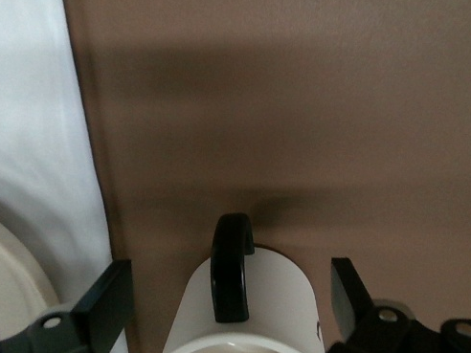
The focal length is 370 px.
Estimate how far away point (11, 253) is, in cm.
23.0
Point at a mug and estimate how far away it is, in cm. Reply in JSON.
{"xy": [268, 303], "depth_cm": 19.2}
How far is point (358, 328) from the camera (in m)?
0.10
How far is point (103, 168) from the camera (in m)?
0.23
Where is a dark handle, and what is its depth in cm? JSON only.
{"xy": [231, 266], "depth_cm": 17.1}
